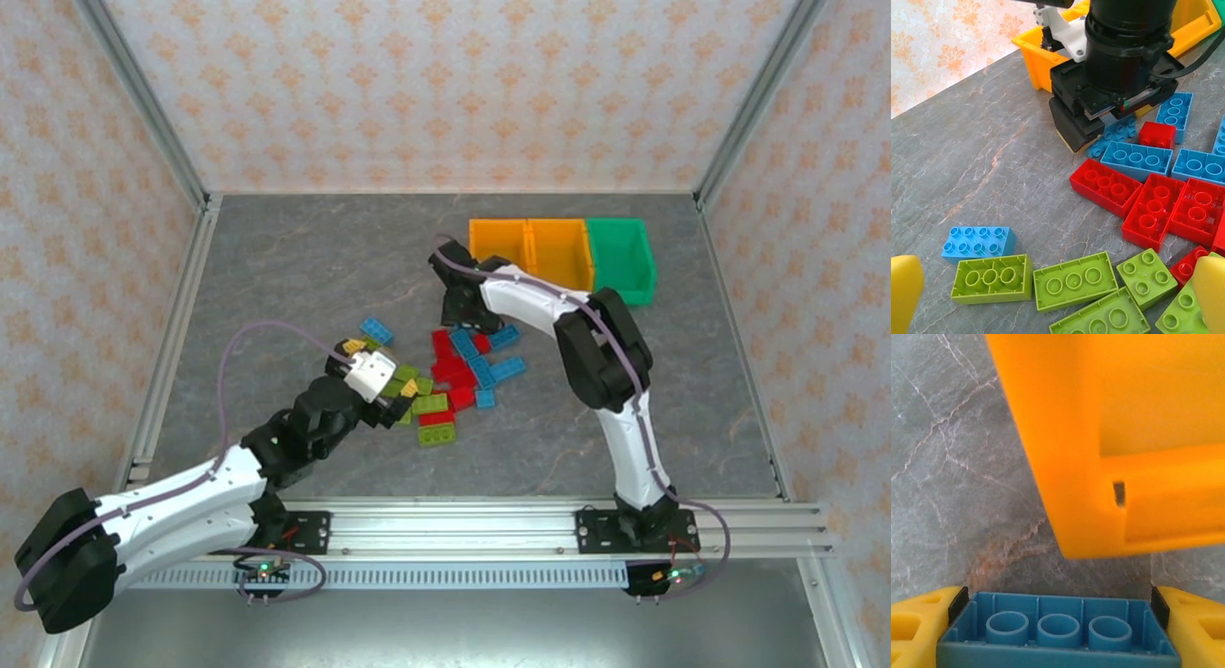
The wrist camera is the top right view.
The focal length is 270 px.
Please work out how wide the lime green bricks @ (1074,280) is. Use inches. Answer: 1.3 inches
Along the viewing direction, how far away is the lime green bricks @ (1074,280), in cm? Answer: Somewhere near 21.9 centimeters.
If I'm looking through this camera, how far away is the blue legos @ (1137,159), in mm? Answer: About 274 millimeters from the camera.
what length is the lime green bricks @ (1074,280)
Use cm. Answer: About 6.4 centimeters, I think.
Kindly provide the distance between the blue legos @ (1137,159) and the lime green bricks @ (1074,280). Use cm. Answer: About 13.2 centimeters, straight-line.
